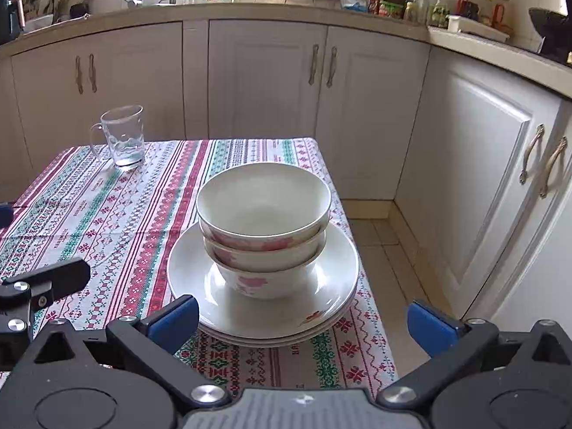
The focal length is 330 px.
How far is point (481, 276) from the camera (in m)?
0.772
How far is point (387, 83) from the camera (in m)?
1.049
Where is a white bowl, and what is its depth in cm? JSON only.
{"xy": [253, 261], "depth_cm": 24.1}
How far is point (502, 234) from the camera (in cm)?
68.7
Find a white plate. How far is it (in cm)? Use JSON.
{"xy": [229, 312], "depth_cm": 28.6}
